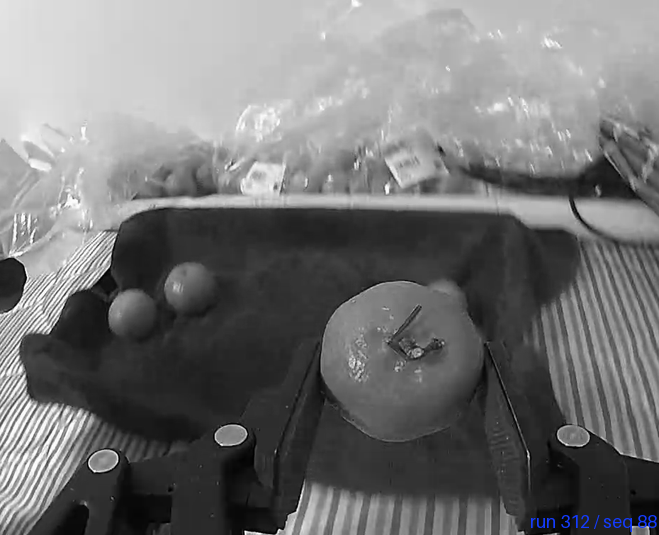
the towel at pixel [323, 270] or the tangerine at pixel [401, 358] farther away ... The towel
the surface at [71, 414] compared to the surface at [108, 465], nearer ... The surface at [108, 465]
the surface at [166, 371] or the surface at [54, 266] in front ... The surface at [166, 371]
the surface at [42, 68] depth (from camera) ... 55.8 centimeters
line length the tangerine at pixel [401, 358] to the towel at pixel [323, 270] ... 24.7 centimeters
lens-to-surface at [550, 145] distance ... 32.6 centimeters
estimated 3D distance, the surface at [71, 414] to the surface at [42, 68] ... 59.0 centimeters
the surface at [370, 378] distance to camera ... 9.8 centimeters
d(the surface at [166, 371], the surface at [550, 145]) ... 35.1 centimeters
